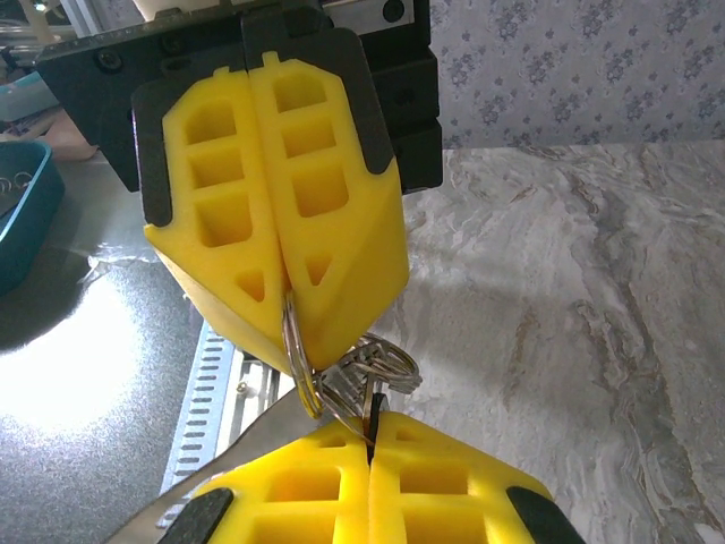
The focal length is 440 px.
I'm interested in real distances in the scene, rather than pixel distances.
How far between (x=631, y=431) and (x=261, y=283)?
41.1 cm

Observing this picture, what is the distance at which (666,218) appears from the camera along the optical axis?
557 millimetres

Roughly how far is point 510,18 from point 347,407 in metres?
0.654

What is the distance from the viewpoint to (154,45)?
10.7 centimetres

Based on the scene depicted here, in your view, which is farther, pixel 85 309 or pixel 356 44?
pixel 85 309

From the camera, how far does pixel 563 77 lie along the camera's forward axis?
2.143 ft

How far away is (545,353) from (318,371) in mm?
402

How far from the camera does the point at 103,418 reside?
400mm

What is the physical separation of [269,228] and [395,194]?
0.025m

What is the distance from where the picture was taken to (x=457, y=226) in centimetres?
55.8

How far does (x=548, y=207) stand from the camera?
22.68 inches

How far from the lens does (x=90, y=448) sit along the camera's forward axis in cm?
38.2

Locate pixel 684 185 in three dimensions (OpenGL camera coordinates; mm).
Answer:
(441, 120, -601)

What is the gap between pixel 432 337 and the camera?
44.8cm

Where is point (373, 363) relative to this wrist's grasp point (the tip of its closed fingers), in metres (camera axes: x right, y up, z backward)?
(0.001, 0.016, 0.000)

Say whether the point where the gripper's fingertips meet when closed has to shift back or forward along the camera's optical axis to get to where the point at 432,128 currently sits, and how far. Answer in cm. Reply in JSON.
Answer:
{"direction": "forward", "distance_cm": 4.8}

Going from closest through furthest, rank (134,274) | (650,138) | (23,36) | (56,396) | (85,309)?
(56,396) < (85,309) < (134,274) < (650,138) < (23,36)

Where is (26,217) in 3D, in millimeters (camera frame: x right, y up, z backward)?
(-396, 65, -514)

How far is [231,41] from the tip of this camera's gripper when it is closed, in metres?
0.101

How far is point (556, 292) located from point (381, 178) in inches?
17.72

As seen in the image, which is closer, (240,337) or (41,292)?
(240,337)

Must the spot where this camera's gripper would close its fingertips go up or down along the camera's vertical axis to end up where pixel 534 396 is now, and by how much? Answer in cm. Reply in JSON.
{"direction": "down", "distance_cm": 7.8}

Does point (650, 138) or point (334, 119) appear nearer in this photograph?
point (334, 119)

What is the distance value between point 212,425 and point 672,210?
60.2 centimetres

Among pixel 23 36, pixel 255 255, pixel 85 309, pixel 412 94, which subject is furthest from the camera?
pixel 23 36

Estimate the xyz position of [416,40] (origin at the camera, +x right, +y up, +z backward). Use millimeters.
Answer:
(15, 68, -128)

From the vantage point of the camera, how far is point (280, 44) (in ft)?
0.324
